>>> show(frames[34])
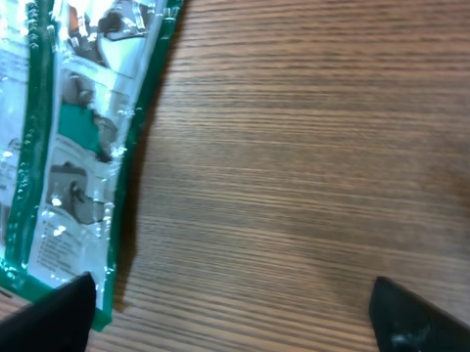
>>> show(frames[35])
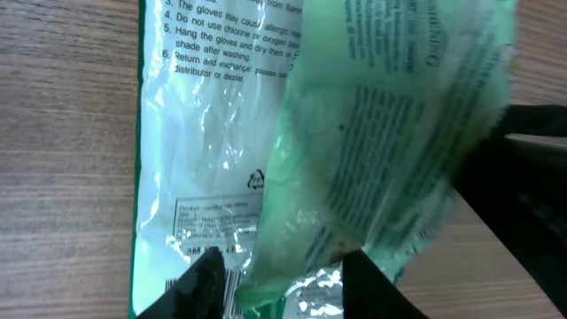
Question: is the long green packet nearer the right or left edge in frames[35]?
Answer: Right.

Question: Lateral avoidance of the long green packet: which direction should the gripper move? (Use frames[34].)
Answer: Right.

